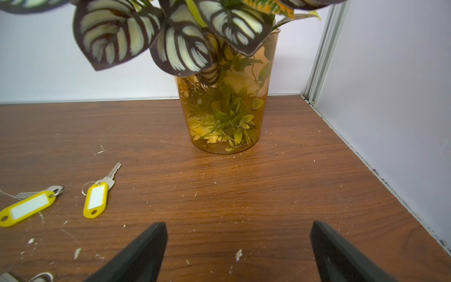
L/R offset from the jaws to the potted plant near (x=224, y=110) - 2cm to the left
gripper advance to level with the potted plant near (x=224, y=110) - 17cm
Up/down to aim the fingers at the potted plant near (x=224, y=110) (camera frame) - up
